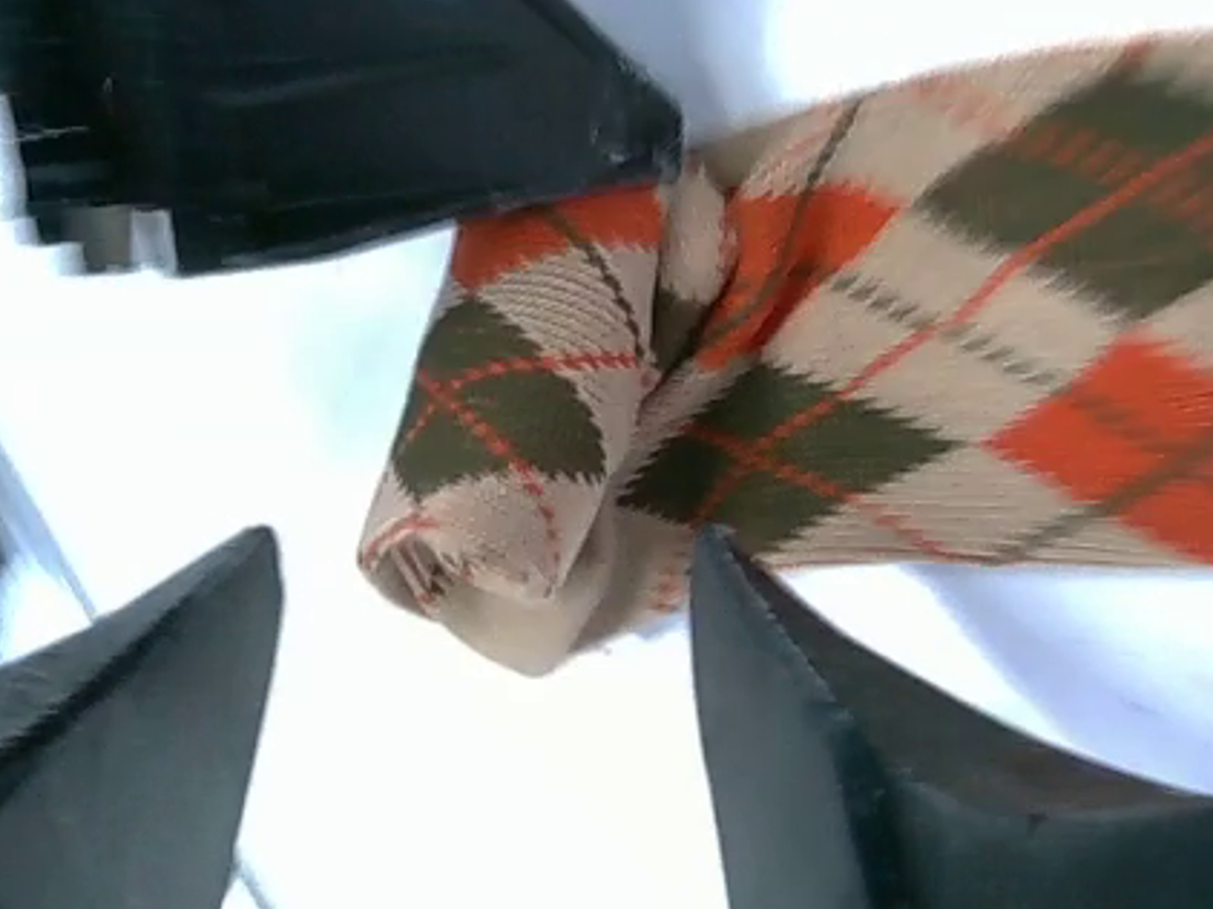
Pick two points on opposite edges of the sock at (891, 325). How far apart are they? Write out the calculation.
Physical span ≈ 7.7 cm
Edge pixels: (863, 92), (919, 558)
Span in the image = √((919 - 863)² + (558 - 92)²) = 469 px
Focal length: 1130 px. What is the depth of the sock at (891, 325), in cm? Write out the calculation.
Distance from the camera = focal length · physical span / span in the image = 1130 · 7.7 / 469 = 18.6 cm
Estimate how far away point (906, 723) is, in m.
0.084
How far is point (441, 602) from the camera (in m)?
0.202
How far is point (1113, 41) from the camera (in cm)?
16.3
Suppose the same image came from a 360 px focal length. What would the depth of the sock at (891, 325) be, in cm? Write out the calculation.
Distance from the camera = focal length · physical span / span in the image = 360 · 7.7 / 469 = 5.9 cm
